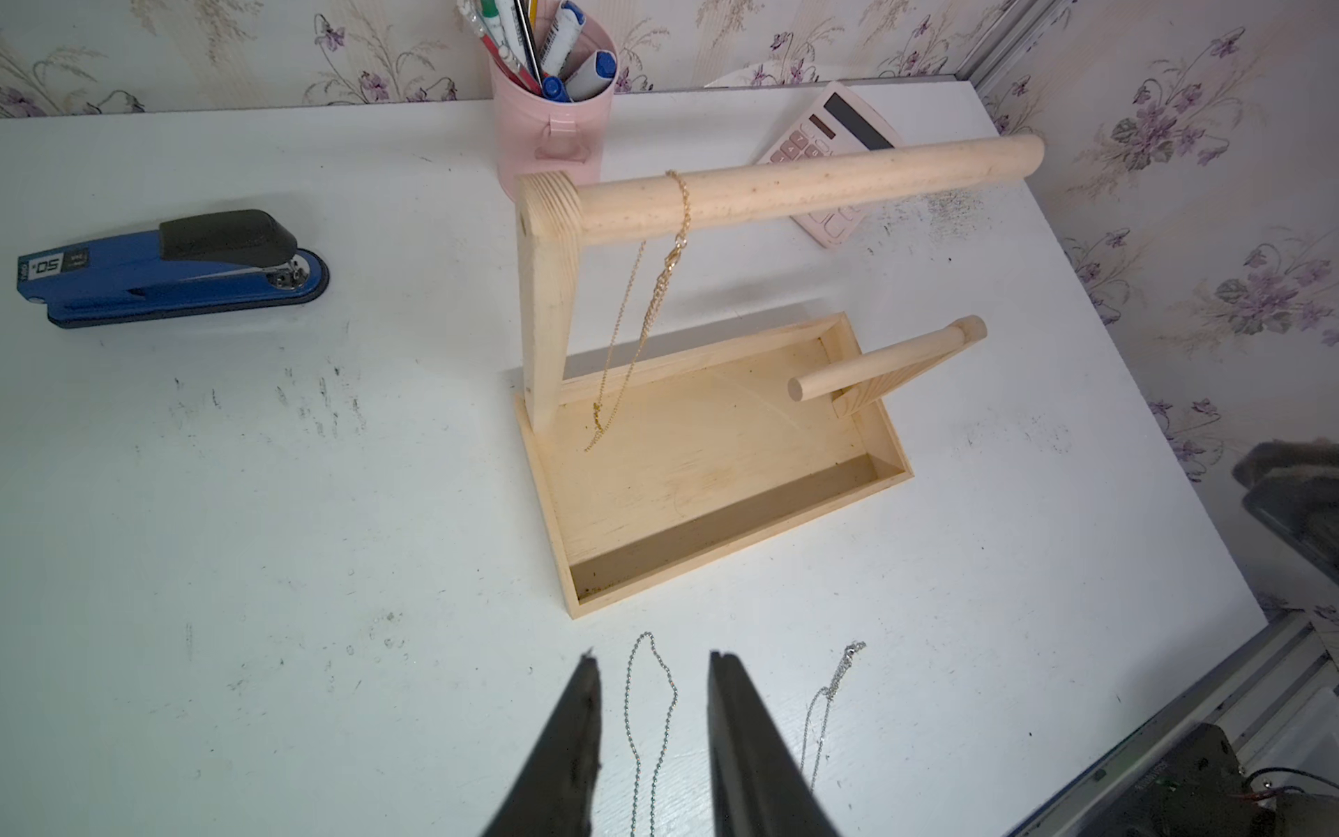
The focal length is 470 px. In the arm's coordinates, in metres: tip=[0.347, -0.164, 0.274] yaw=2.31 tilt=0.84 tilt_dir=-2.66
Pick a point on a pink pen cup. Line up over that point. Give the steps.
Pink pen cup: at (551, 134)
Spot straight below the gripper: (564, 613)
Offset right in the picture: about -0.034 m
Offset up in the picture: about 0.301 m
Picture right, in the arm's axes = (cos(yaw), sin(yaw)) = (cos(2.31), sin(2.31)) = (-0.674, 0.739)
Picture up, in the arm's axes = (-sin(yaw), cos(yaw)) = (-0.739, -0.674)
Move = offset right * picture right + offset up * picture up = -0.034 * (-0.674, 0.739) + 0.301 * (-0.739, -0.674) = (-0.200, -0.228) m
Target = tip + move = (0.347, -0.164) + (-0.200, -0.228) = (0.147, -0.392) m
Distance to move = sqrt((-0.200)^2 + (-0.228)^2) = 0.303 m
Lined up before moving (within 0.02 m)? 0.303 >= 0.02, so no
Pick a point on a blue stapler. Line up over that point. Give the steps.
Blue stapler: at (211, 263)
Spot straight below the gripper: (564, 613)
Offset right in the picture: about -0.236 m
Offset up in the picture: about 0.200 m
Picture right, in the arm's axes = (cos(yaw), sin(yaw)) = (cos(2.31), sin(2.31)) = (-0.674, 0.739)
Picture up, in the arm's axes = (-sin(yaw), cos(yaw)) = (-0.739, -0.674)
Move = offset right * picture right + offset up * picture up = -0.236 * (-0.674, 0.739) + 0.200 * (-0.739, -0.674) = (0.011, -0.309) m
Target = tip + move = (0.347, -0.164) + (0.011, -0.309) = (0.358, -0.473) m
Distance to move = sqrt(0.011^2 + (-0.309)^2) = 0.309 m
Lined up before moving (within 0.02 m)? 0.309 >= 0.02, so no
